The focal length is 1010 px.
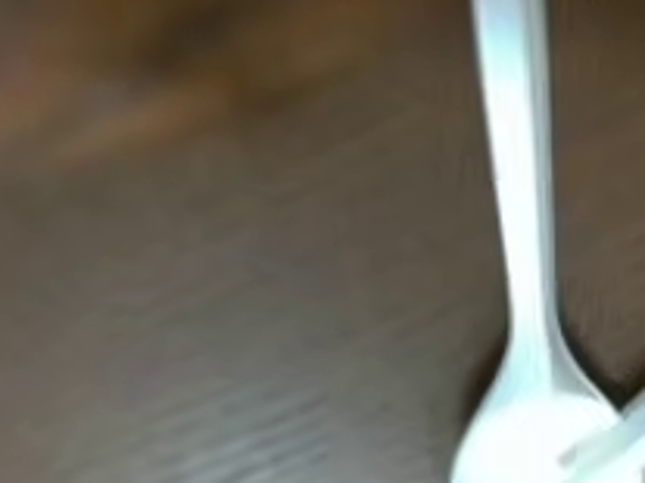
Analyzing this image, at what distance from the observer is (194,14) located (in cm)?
17.5

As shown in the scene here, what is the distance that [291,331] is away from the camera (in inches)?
7.16

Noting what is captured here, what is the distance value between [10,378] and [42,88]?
50 mm

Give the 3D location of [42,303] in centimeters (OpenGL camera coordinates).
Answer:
(-4.7, -1.1, -18.6)

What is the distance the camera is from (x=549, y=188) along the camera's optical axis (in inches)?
6.81

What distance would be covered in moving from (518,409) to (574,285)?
24 millimetres

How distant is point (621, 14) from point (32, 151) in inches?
3.97

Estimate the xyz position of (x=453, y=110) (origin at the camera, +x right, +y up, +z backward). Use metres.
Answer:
(0.023, 0.022, -0.173)

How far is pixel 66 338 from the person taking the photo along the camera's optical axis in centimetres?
18.6

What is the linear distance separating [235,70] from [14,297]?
0.055 m

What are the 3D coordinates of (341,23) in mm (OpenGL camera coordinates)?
(4, 36, -173)

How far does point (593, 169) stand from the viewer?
0.564 feet

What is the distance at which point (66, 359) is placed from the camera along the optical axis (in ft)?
0.613

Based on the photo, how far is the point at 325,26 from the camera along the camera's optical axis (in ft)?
0.568

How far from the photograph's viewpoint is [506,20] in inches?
6.68

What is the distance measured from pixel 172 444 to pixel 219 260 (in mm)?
35

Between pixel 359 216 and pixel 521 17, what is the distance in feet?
0.142

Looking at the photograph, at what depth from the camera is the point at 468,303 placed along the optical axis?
0.178m
